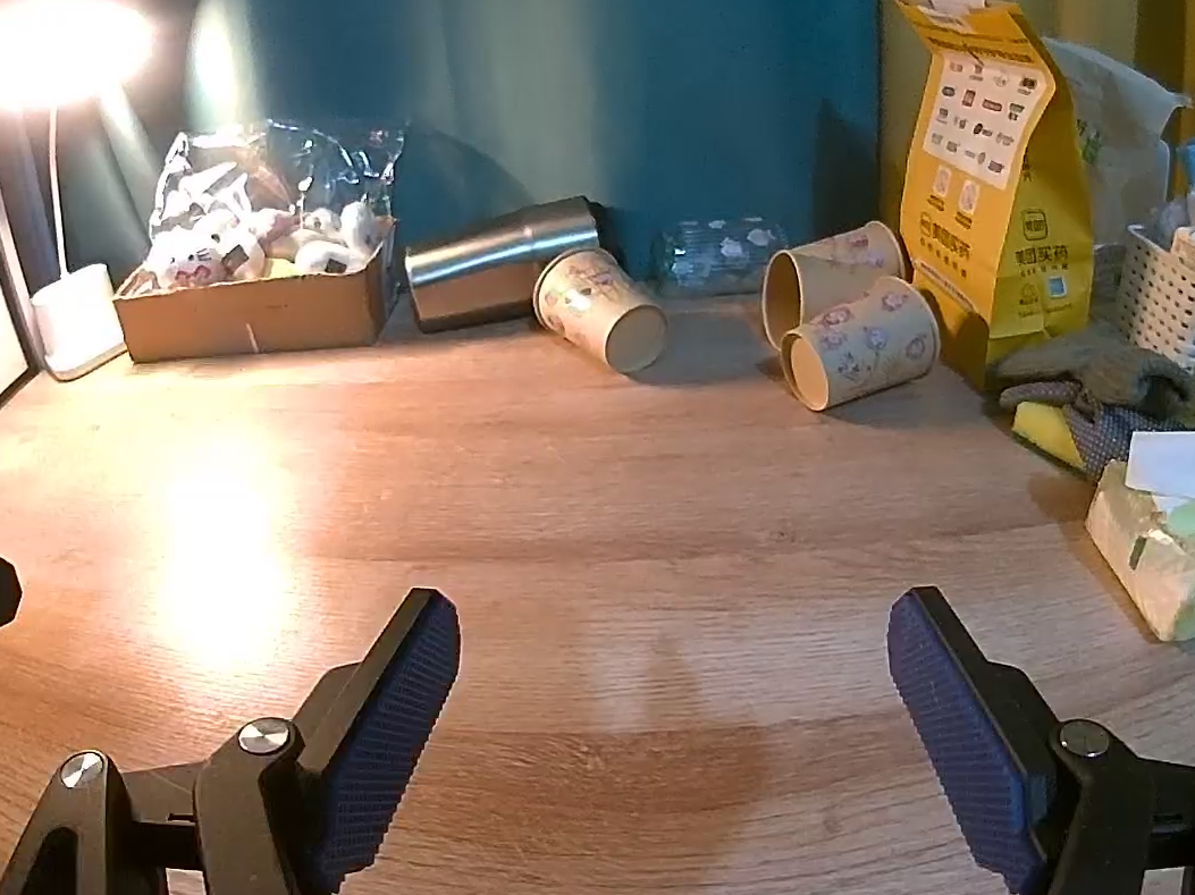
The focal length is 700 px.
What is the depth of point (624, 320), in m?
0.447
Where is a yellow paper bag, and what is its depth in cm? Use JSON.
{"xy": [996, 211], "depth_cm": 38.9}
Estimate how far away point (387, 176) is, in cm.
55.1
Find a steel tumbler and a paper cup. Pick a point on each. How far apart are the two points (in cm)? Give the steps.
Steel tumbler: pixel (503, 279), depth ≈ 51.6 cm
Paper cup: pixel (602, 310), depth ≈ 45.3 cm
Offset across the image ≈ 8.9 cm
Depth offset = 51.6 - 45.3 = 6.3 cm
Total distance = √(offset across the image² + depth offset²) = √(8.9² + 6.3²) = 10.9 cm
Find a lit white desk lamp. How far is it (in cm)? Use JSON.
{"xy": [74, 319], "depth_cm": 47.6}
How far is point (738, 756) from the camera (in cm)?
23.3
